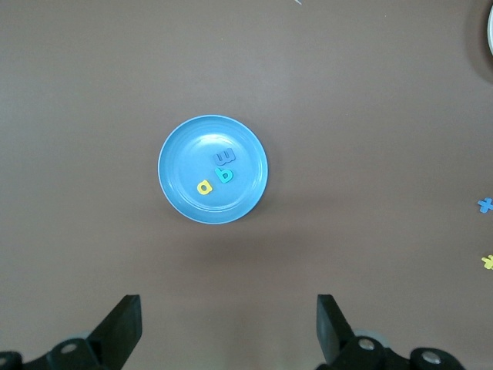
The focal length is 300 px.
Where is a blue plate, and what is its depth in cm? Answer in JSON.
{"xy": [212, 171], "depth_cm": 55.4}
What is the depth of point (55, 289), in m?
0.603
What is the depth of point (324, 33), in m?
0.518
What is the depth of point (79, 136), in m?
0.549
